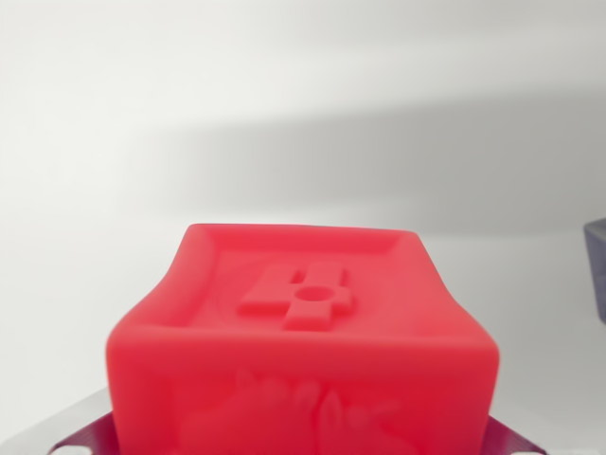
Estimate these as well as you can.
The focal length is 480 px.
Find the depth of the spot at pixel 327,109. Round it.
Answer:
22 cm
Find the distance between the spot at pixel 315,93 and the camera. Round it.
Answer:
22 cm
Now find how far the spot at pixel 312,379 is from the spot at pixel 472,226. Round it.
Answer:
18 cm
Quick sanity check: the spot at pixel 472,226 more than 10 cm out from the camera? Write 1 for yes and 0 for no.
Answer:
1
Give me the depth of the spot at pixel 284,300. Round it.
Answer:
8 cm
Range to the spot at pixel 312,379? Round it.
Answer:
7 cm
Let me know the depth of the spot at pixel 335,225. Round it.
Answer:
24 cm
